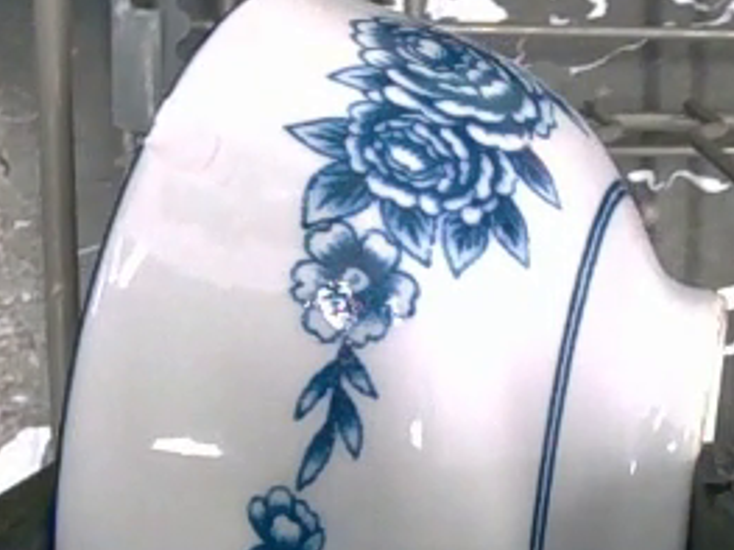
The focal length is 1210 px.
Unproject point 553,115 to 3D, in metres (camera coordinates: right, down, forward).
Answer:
(0.022, -0.018, 0.141)

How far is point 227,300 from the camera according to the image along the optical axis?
0.381 ft

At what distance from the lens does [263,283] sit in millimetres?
117

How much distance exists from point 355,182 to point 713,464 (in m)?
0.050

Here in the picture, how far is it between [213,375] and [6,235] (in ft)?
0.742

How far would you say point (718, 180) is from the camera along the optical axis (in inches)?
13.26

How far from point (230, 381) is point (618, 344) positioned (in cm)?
4.3

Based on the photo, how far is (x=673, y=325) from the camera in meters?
0.137

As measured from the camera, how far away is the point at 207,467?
0.114 metres

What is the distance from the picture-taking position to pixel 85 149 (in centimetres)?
32.4

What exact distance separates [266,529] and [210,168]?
3.6 cm

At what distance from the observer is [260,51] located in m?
0.132

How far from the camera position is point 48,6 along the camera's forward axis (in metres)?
0.167

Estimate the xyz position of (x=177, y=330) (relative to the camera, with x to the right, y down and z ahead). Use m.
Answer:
(-0.018, 0.005, 0.115)

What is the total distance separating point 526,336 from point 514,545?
2.1 centimetres

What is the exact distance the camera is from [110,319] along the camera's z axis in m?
0.116

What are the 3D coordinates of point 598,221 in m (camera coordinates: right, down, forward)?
(0.026, -0.006, 0.135)

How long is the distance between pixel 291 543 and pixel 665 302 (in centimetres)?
5.3
